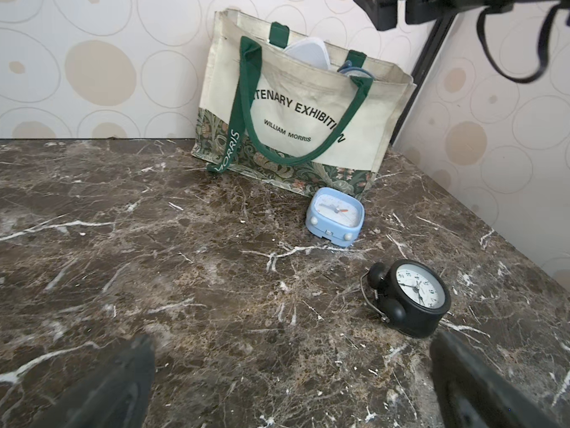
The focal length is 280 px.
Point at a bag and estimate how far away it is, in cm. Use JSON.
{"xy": [316, 118], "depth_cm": 41.4}
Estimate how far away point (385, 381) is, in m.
0.311
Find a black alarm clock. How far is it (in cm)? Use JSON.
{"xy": [410, 292], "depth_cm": 36.5}
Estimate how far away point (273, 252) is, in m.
0.411
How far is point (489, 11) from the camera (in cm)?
21.7
